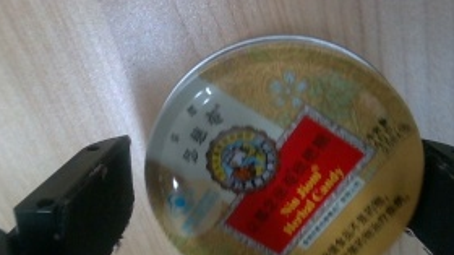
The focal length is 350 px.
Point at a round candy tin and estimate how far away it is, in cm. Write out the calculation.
Position in the image: (284, 161)
Edges: (146, 163), (422, 163)
Size in the image = 422 − 146 = 276 px
Physical size ≈ 6.3 cm
Distance from the camera = focal length × physical size ÷ size in the image = 350 × 6.3 ÷ 276 = 8.0 cm
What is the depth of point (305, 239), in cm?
8.4
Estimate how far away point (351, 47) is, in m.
0.099
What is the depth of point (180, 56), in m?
0.102
